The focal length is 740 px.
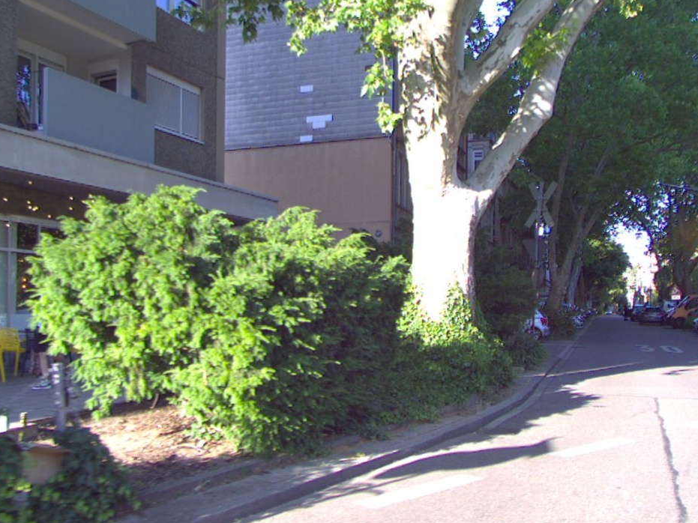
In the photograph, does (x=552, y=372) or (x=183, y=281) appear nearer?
(x=183, y=281)

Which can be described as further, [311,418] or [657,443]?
[657,443]

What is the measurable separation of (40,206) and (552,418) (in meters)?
9.98

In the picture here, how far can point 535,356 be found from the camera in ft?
59.2

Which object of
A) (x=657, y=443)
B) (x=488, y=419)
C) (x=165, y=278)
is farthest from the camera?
(x=488, y=419)

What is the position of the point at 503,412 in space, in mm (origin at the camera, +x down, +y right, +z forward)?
(2055, 2154, 10603)

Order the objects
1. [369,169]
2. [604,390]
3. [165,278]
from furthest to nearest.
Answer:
[369,169]
[604,390]
[165,278]

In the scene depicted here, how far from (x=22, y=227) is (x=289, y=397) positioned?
934 centimetres

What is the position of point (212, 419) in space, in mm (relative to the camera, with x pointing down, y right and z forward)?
(1328, -1195, 6375)

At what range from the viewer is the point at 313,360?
22.6ft

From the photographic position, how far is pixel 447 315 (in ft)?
39.7

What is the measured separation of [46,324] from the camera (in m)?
7.29

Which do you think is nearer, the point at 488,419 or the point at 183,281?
the point at 183,281

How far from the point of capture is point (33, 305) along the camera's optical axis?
7.19 metres

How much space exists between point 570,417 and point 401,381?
2278 millimetres

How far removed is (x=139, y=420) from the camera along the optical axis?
793 cm

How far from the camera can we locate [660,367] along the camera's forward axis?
18002mm

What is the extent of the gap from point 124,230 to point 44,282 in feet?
4.52

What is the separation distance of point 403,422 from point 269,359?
8.68ft

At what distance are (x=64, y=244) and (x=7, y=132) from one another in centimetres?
606

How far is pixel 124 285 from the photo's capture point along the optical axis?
6304 mm

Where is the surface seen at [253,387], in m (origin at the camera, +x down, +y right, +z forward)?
(1.00, -0.79, 6.07)

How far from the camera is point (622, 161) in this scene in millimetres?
32080
